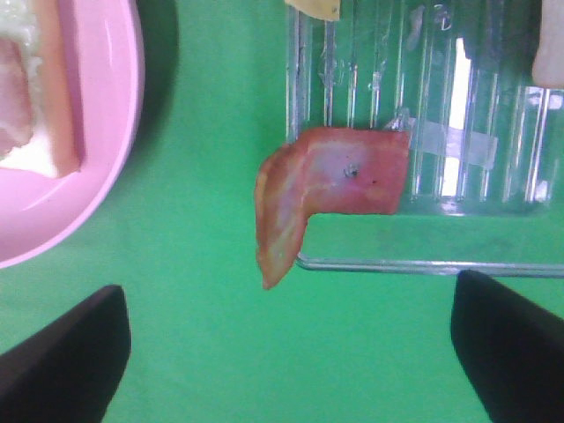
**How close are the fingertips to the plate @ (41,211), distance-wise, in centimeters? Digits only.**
16.1

